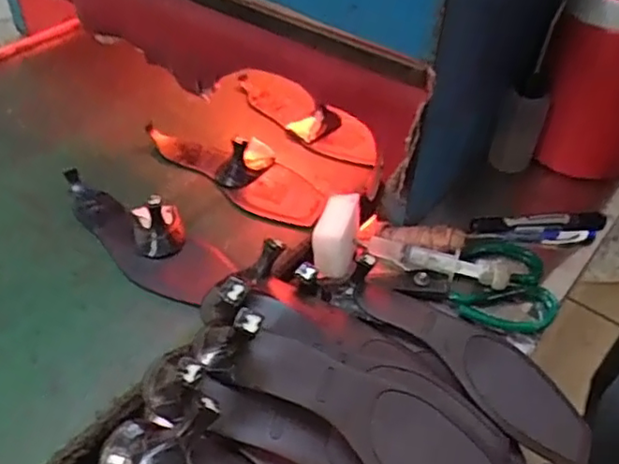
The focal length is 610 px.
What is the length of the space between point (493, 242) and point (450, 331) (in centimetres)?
13.4

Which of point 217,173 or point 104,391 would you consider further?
point 217,173

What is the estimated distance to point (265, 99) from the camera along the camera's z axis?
818mm

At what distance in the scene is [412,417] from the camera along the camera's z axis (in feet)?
1.383

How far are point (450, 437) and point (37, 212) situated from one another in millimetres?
500

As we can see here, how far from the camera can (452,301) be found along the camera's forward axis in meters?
0.553

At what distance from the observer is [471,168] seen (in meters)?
0.742

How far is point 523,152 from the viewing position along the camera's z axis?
0.719 meters

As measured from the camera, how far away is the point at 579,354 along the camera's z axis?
4.822 feet

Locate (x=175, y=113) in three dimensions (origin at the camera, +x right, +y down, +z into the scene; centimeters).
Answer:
(-17.0, -15.1, 77.5)

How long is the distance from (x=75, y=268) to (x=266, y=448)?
301 mm

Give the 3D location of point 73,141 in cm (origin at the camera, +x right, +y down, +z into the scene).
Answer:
(-28.5, -10.9, 73.5)

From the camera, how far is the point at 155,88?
761mm

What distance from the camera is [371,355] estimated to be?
1.506ft

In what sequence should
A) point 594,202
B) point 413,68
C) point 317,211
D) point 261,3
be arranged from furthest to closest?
point 594,202, point 317,211, point 261,3, point 413,68

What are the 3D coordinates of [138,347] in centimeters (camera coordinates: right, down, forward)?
(-15.0, 10.1, 53.5)

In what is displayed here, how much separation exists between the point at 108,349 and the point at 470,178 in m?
0.456

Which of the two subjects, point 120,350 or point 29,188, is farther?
point 29,188

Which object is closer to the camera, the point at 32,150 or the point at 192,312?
the point at 192,312

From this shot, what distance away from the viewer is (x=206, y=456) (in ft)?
1.244

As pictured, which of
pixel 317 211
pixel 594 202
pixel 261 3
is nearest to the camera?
pixel 261 3

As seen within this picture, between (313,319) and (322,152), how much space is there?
316mm

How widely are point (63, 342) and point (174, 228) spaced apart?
0.155 metres
